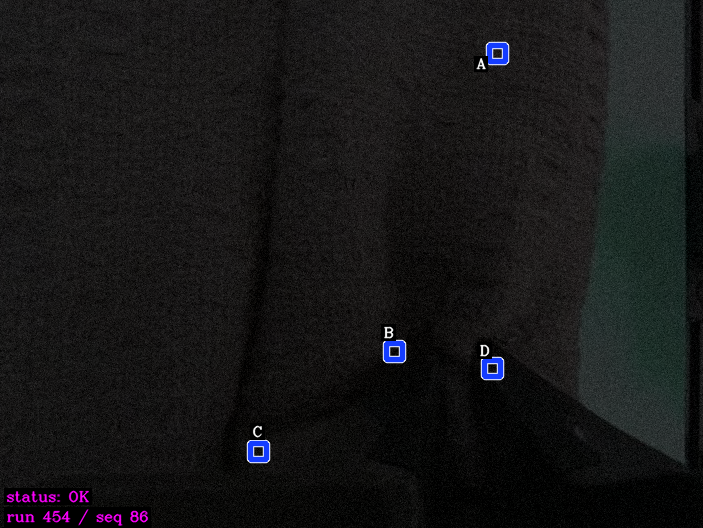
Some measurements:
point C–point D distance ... 5 cm.
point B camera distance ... 10 cm.
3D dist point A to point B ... 6 cm.
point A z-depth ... 10 cm.
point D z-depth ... 9 cm.
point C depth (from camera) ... 10 cm.
